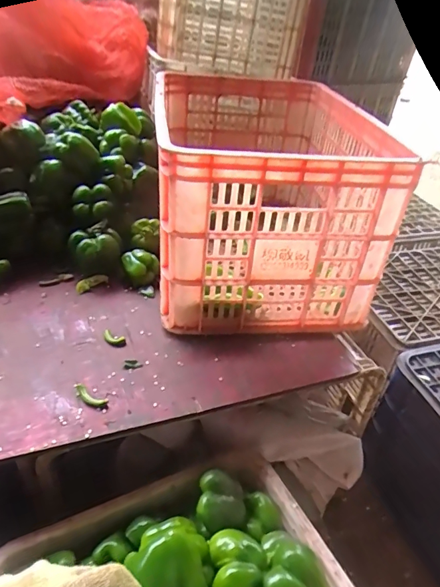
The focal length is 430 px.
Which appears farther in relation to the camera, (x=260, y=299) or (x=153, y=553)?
(x=260, y=299)

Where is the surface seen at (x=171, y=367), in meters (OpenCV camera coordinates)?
(-0.070, 0.107, 0.625)

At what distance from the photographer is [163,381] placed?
1.969 feet

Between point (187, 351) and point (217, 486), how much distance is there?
0.19m

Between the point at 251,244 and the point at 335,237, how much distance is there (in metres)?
0.12

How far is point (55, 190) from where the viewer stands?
83.9 centimetres

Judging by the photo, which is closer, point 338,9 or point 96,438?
point 96,438

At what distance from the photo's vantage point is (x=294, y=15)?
36.64 inches

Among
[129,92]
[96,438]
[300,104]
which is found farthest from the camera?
[129,92]

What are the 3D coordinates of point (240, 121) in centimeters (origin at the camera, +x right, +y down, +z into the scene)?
(4.8, -39.5, 99.0)

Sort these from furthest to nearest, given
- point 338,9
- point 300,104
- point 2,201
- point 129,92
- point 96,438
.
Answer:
point 129,92 > point 338,9 > point 300,104 > point 2,201 > point 96,438

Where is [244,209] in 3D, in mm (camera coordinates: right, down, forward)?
(32, -110, 563)

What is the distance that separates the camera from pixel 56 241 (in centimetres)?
76.4

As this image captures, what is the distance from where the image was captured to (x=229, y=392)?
23.33 inches

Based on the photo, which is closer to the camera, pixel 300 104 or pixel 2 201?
pixel 2 201

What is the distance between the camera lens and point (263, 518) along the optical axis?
55.0 cm

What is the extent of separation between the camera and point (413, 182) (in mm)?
567

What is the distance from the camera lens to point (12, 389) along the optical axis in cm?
56.6

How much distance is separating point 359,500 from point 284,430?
1.094ft

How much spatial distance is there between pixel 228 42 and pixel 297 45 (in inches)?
6.93

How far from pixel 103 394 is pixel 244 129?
27.83 inches

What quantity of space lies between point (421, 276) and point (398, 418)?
0.41 m

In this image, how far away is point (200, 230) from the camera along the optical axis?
1.877 ft
